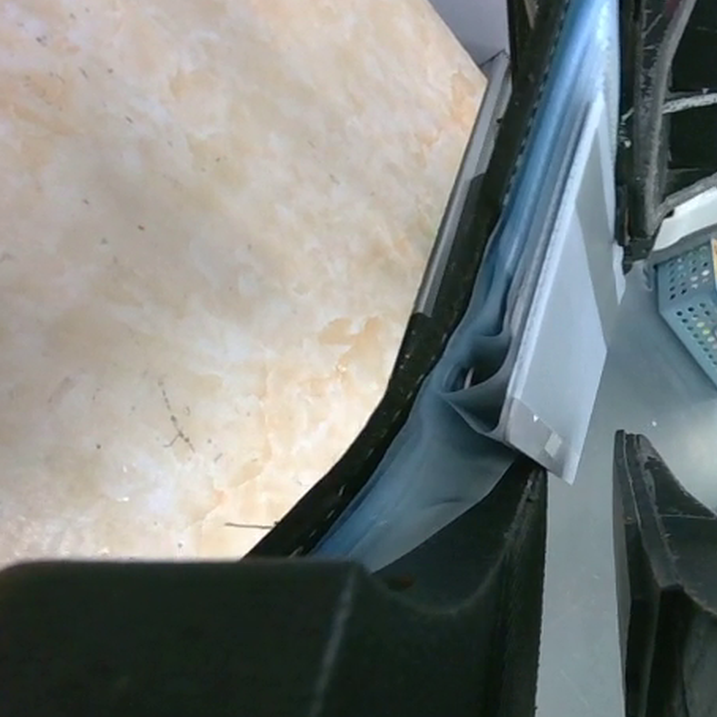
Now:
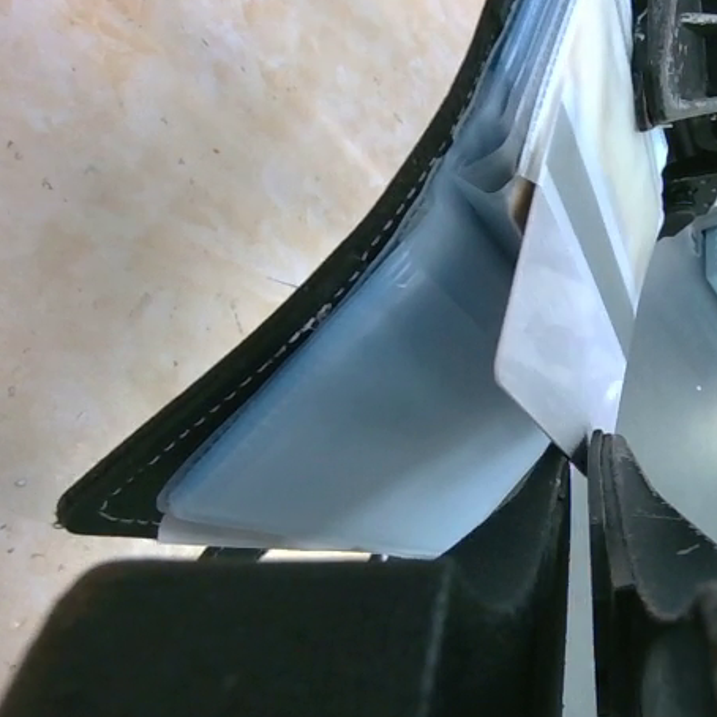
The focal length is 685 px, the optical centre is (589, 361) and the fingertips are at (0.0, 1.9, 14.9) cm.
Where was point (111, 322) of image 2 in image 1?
[28, 411]
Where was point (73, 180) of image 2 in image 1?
out of view
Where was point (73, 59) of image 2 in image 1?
out of view
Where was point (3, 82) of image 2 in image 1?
out of view
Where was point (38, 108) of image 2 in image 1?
out of view
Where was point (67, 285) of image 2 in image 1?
out of view
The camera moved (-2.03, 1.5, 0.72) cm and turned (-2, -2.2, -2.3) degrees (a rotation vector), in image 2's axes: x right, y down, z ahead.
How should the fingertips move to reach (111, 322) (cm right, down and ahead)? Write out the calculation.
In image 1: (28, 411)
Lens distortion: small
With the camera's turn undone = (28, 411) rotated by (2, 2.2, 2.3) degrees = (70, 365)
Parallax in y = 365 - 322 = 43 px
Pixels from centre = 365 - 361 = 4 px
Depth = (focal length * move down - pixels from centre * move ahead) / parallax = (685 * 1.5 - 4 * 0.72) / 43 = (1027.5 - 2.88) / 43 = 1024.62 / 43 = 23.8 cm
Right of the camera ~ -16.9 cm
Down from the camera ~ -1.4 cm
From the fingertips = (right, down, depth) - fingertips = (-16.9, -1.4, 23.8) - (0.0, 1.9, 14.9) = (-16.9, -3.3, 8.9) cm
Between the fingers? no
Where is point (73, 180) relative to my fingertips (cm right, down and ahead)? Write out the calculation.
In image 1: out of view, so can't triangulate
Estimated depth ~ 24.5 cm
Right of the camera ~ -18.7 cm
Down from the camera ~ -6.6 cm
From the fingertips = (right, down, depth) - fingertips = (-18.7, -6.6, 24.5) - (0.0, 1.9, 14.9) = (-18.7, -8.5, 9.6) cm
Between the fingers? no
